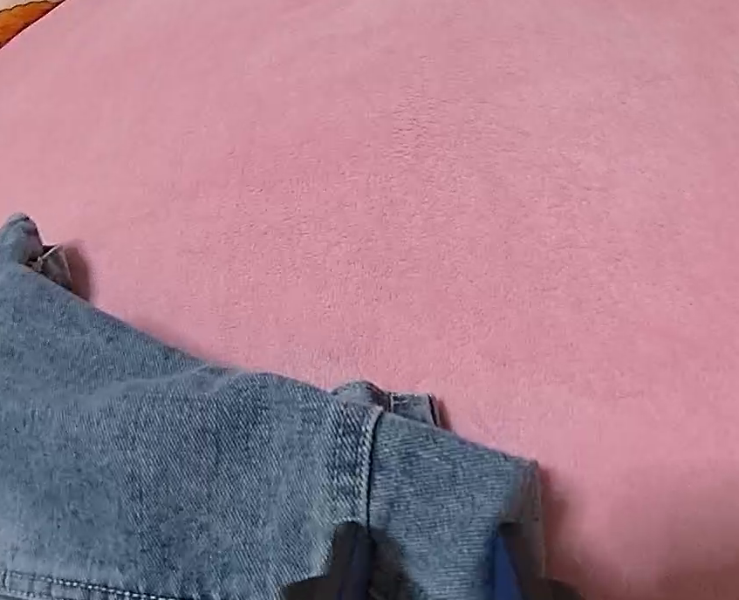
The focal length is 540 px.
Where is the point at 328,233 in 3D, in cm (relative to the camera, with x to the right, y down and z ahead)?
(-1.8, -3.0, 23.8)

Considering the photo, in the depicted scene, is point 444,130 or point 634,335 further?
point 444,130

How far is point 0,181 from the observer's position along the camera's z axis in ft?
1.472

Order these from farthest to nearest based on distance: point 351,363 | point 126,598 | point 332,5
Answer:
point 332,5
point 351,363
point 126,598

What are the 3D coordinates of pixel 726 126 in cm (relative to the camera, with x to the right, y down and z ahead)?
(16.2, -9.1, 20.3)

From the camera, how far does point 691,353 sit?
0.155 meters

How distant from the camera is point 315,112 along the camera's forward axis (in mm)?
293

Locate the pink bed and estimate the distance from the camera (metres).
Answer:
[603, 191], 0.203 metres

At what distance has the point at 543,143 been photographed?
8.93 inches

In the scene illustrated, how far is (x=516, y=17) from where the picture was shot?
0.293 m

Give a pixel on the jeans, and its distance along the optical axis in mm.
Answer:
(149, 479), 133 mm

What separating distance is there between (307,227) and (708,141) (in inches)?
7.41

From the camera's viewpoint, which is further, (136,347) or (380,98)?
(380,98)

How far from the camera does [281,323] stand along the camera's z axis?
220 millimetres

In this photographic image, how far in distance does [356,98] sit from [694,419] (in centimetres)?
23.7

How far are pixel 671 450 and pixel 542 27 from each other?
0.254m

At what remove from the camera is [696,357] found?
0.504ft

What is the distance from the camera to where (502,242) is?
20.5cm

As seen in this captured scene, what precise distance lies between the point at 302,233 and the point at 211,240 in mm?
53
